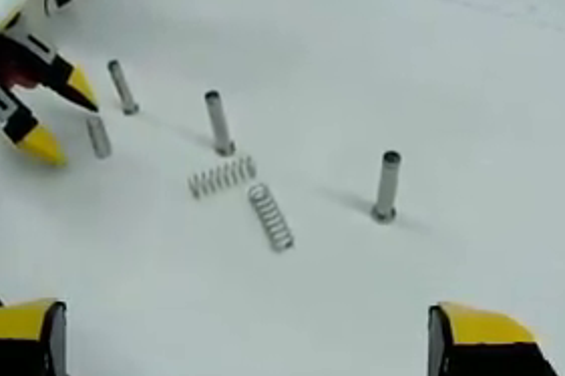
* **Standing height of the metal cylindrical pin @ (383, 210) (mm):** 55
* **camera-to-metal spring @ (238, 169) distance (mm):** 336
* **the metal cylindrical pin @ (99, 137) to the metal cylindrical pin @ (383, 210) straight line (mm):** 251
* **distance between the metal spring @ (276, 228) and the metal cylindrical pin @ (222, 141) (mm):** 92
